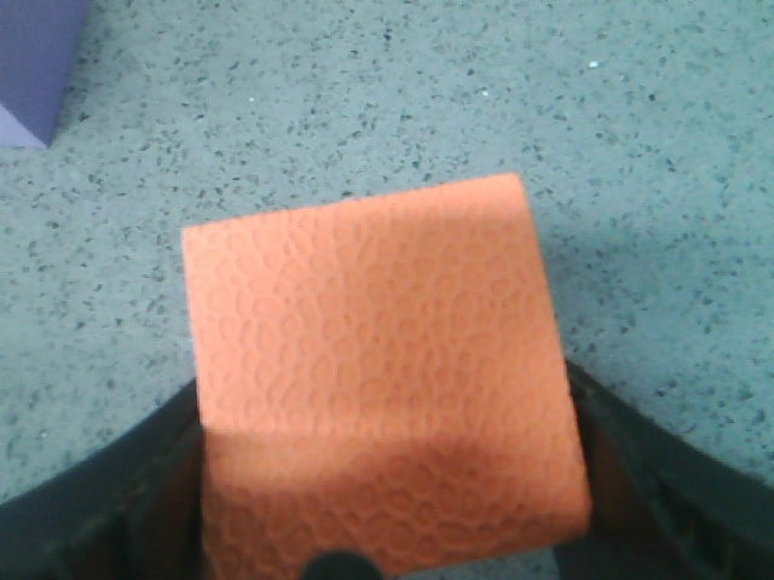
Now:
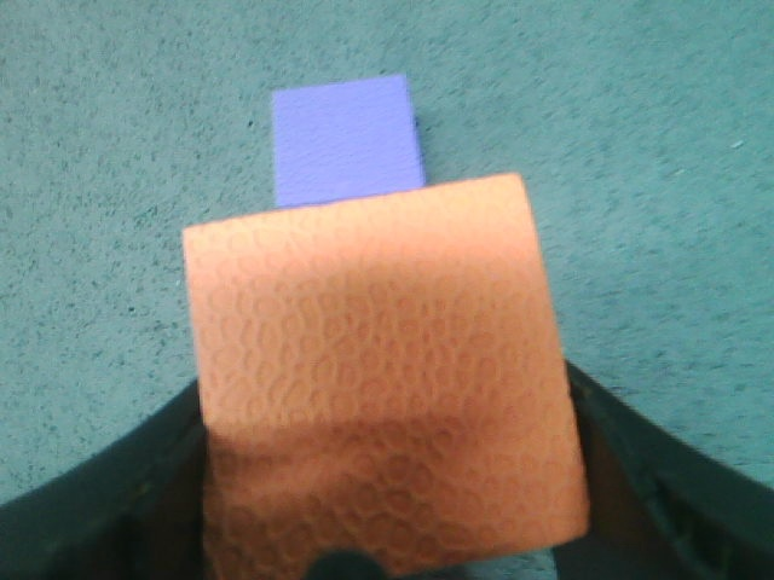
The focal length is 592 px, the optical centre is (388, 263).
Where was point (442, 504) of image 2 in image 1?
moved
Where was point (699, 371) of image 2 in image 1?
hidden
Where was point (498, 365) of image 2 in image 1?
moved
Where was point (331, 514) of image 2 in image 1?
moved
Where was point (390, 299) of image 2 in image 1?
moved
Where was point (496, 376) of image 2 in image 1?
moved
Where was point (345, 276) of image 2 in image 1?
moved
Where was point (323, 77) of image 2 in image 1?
out of view
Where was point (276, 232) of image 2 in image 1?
moved
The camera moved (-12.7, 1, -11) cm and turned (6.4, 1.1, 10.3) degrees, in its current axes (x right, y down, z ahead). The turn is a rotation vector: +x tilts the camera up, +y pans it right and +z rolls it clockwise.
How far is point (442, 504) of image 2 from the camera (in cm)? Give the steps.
In image 1: it moved, so can't triangulate
Estimated depth ≈ 8.9 cm
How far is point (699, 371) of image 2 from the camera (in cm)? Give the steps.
In image 1: hidden, so can't triangulate
Estimated depth ≈ 25.4 cm
